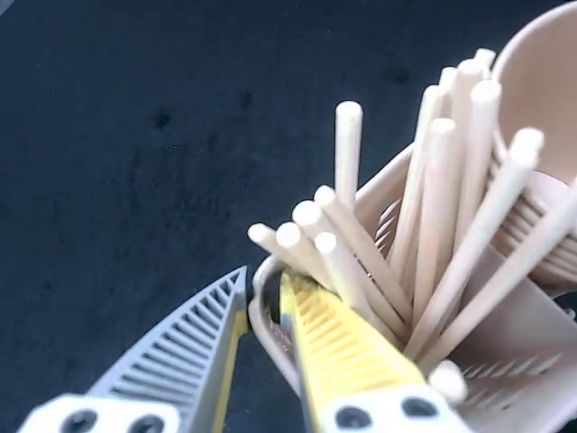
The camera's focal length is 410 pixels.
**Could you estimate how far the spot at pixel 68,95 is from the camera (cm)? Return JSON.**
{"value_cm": 29}

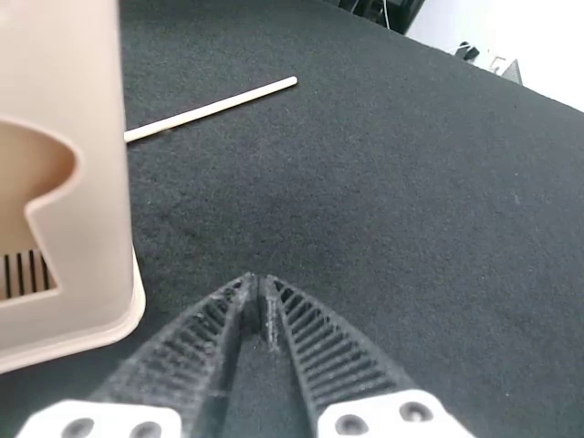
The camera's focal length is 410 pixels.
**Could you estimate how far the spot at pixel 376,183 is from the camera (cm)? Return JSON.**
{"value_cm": 26}

